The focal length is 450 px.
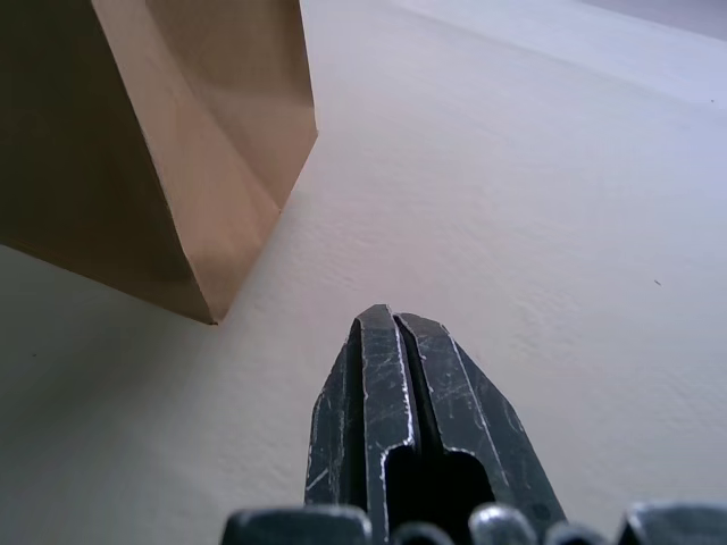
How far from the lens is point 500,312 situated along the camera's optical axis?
6.09 inches

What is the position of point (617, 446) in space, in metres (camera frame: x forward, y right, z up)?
(0.129, 0.076, -0.051)

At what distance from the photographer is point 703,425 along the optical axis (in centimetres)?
13.1

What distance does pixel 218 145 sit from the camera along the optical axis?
0.118 metres

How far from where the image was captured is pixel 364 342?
76mm

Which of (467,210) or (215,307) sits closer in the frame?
(215,307)

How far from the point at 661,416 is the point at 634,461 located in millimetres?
18

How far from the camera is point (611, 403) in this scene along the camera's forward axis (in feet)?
0.447

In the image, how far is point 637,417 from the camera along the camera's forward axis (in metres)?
0.133

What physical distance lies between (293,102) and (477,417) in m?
0.123

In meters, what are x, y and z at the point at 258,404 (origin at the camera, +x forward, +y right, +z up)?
(0.130, -0.029, -0.038)

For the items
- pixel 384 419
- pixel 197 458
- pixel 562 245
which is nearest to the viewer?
pixel 384 419

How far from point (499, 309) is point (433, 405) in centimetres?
10.0

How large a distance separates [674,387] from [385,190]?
0.120 meters

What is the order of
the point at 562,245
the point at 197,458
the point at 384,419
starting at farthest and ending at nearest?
1. the point at 562,245
2. the point at 197,458
3. the point at 384,419

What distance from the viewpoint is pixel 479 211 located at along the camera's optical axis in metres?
0.179

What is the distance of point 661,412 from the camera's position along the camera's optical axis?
13.4cm

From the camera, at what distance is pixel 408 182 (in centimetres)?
18.6

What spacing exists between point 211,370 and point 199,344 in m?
0.010

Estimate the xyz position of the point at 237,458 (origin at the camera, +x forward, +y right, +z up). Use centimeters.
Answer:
(12.1, -3.3, -5.1)

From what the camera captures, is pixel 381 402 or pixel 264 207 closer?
pixel 381 402

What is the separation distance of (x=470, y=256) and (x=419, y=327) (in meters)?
0.094
